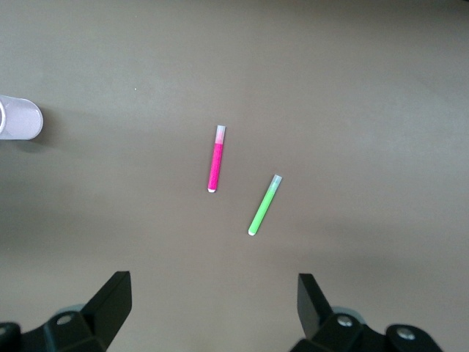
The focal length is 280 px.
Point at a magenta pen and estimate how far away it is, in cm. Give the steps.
Location: (216, 168)
Opposite edges: (211, 192), (221, 125)
Apparent size = √((221 - 211)² + (192 - 125)²) = 68 px
Real size ≈ 13.2 cm
Depth = focal length · real size / apparent size = 280 · 13.2 / 68 = 54.4 cm
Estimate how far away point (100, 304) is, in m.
0.117
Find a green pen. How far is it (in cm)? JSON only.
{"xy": [265, 206], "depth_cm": 56.4}
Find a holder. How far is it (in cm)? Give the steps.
Location: (18, 117)
Opposite edges: (21, 98), (21, 139)
Apparent size = 139 - 98 = 41 px
Real size ≈ 7.6 cm
Depth = focal length · real size / apparent size = 280 · 7.6 / 41 = 51.9 cm
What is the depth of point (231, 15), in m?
0.530
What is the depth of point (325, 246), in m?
0.578
